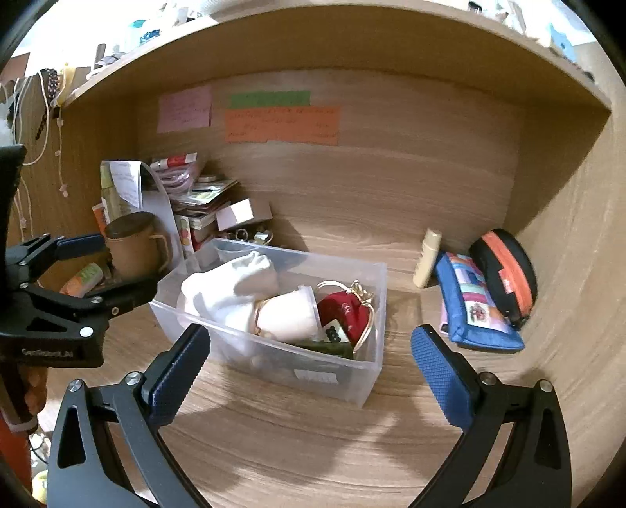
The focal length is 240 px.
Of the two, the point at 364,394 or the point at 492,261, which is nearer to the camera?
the point at 364,394

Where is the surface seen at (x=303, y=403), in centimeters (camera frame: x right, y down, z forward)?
(-0.6, 14.2, 21.1)

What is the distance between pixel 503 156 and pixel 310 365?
0.415m

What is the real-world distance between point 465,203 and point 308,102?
0.988 ft

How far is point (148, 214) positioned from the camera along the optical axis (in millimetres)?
339

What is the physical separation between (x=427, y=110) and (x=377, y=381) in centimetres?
37.7

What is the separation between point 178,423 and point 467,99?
0.558 metres

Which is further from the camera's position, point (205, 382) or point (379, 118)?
point (379, 118)

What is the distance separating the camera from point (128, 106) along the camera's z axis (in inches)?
13.61

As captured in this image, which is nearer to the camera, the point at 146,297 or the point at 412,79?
the point at 146,297

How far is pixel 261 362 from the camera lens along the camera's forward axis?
0.696ft

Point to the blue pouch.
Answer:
(475, 312)

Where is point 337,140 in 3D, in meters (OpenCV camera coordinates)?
(0.044, -0.187, 0.343)

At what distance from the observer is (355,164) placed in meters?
0.356

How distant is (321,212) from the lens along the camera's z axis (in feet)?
1.342

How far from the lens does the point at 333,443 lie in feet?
0.569

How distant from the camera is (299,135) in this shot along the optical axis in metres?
0.352

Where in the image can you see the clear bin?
(367, 375)

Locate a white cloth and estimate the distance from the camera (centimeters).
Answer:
(231,285), 24.0 centimeters

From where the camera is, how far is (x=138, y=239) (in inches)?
12.00
